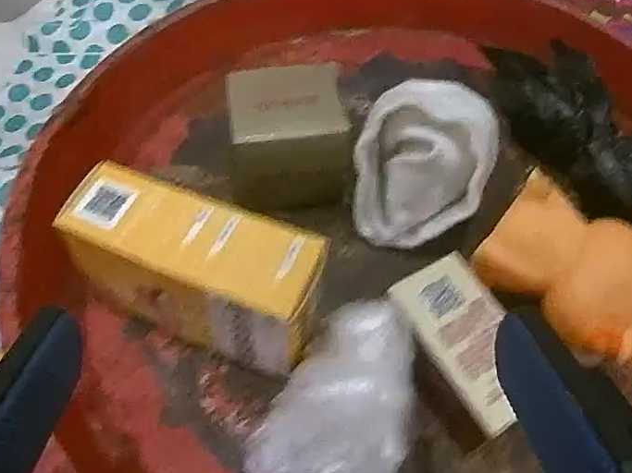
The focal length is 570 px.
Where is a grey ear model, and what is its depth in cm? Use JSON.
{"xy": [421, 159], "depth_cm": 20.0}
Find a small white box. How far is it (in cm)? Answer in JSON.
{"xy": [453, 334], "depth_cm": 17.1}
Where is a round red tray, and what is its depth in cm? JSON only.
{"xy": [69, 159], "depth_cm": 23.5}
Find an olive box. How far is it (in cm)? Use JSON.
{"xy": [287, 122], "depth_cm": 21.6}
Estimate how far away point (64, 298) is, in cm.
20.7
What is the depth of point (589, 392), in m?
0.075
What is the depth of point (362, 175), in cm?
22.0
